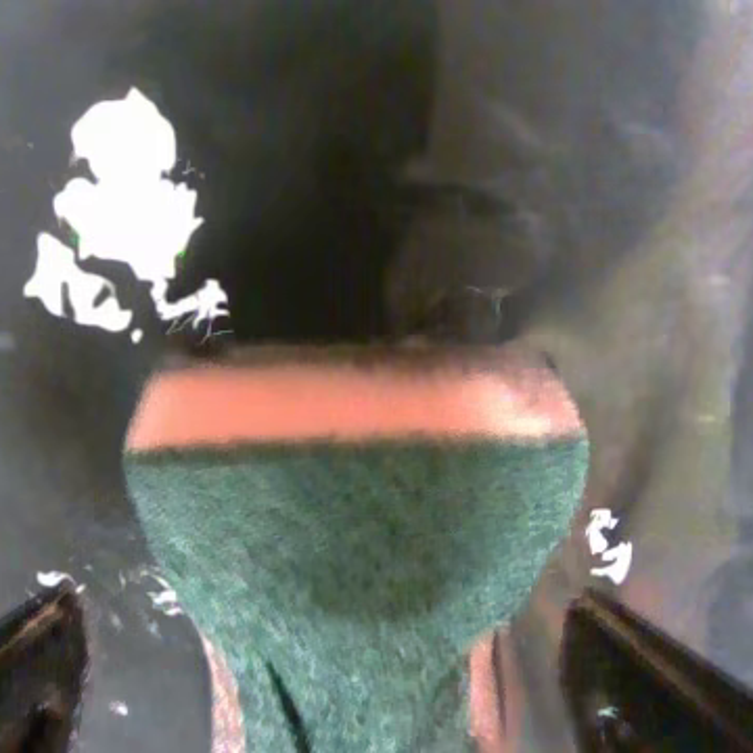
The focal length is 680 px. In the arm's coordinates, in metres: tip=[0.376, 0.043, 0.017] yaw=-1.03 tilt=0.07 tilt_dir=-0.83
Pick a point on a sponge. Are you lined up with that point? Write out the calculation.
Sponge: pixel (350, 521)
Spot straight below the gripper: (320, 622)
Gap right in the image ≈ 0.003 m
Gap up in the image ≈ 0.024 m
Image right, in the arm's axes = (cos(yaw), sin(yaw)) = (cos(-1.03), sin(-1.03)) = (0.515, -0.857)
Image up, in the arm's axes = (-sin(yaw), cos(yaw)) = (0.857, 0.515)
Move = gap right · image right + gap up · image up = 0.003 · (0.515, -0.857) + 0.024 · (0.857, 0.515) = (0.022, 0.010) m
New position = tip + move = (0.376, 0.043) + (0.022, 0.010) = (0.398, 0.053) m
Distance to move = √(0.022² + 0.010²) = 0.024 m
Lined up (within 0.02 m)? 0.024 ≥ 0.02, so no
